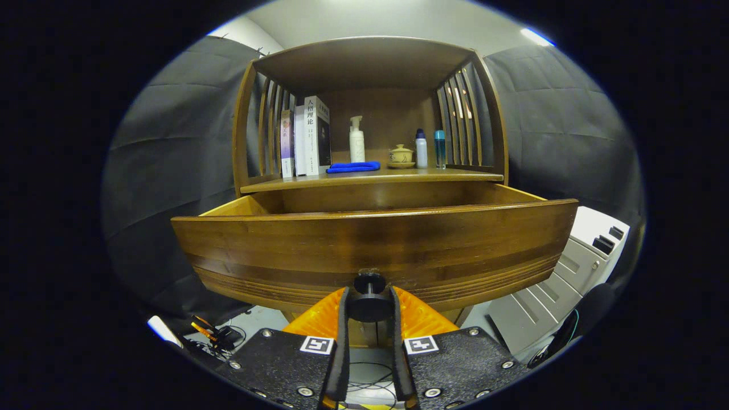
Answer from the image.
Along the viewing direction, how far away is pixel x=347, y=180?
~30.4 centimetres
Distance of the lidded cup at pixel x=401, y=156 from the lens?
~50.5 centimetres
How far is the folded cloth at pixel x=353, y=166 from me, looking through this camera?
~49.3 centimetres
At what distance from the camera does the pump bottle at pixel x=356, y=139 appear?
~50.6 centimetres
Length of the straight line joining the folded cloth at pixel x=353, y=166 and the pump bottle at pixel x=356, y=139?
~10.1 centimetres
Tell me the distance from the viewpoint to pixel x=450, y=89.
~41.1 centimetres
How far back from the lens is the drawer at pixel x=373, y=242?
~13.9 centimetres
